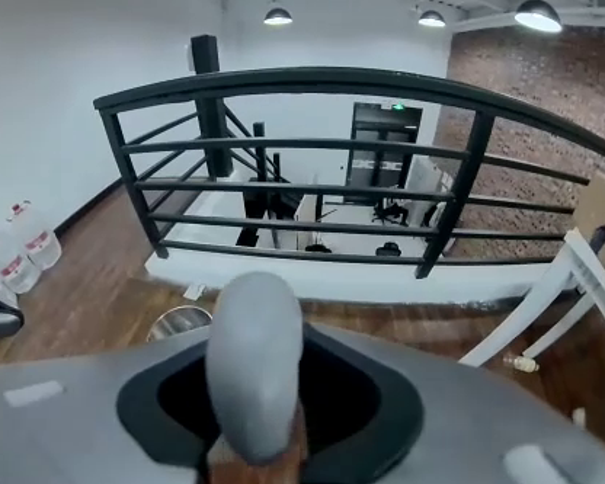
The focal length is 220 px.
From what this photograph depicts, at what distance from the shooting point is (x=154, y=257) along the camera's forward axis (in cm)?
112.6

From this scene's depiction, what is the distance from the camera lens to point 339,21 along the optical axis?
11.534 feet

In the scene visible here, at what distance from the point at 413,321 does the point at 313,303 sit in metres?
0.507

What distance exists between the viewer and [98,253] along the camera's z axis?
122.0 cm

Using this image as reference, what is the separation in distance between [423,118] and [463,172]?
6.026m

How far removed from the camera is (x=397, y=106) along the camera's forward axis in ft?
16.333

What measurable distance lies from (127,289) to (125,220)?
0.830 m

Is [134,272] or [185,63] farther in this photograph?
[185,63]

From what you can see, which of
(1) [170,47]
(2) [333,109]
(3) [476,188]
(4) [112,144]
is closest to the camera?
(4) [112,144]

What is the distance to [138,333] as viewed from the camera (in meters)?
0.876

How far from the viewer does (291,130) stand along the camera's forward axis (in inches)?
208.90

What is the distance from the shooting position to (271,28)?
3623mm

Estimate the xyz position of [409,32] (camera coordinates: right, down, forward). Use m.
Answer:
(2.680, -4.757, 3.590)

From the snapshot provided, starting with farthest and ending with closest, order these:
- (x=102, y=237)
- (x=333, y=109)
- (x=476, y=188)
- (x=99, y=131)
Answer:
(x=333, y=109) → (x=476, y=188) → (x=99, y=131) → (x=102, y=237)

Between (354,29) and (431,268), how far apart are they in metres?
5.571

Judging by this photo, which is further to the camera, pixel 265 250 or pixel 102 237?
pixel 102 237

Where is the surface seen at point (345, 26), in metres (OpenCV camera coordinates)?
(1.123, -4.787, 3.600)

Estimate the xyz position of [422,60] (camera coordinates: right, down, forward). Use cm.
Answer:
(307.8, -429.5, 401.5)

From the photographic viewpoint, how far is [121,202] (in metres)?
1.720

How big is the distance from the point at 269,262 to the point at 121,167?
86.1 cm

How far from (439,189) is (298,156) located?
392.7cm

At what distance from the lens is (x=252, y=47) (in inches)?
153.43

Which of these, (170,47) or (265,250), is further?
(170,47)
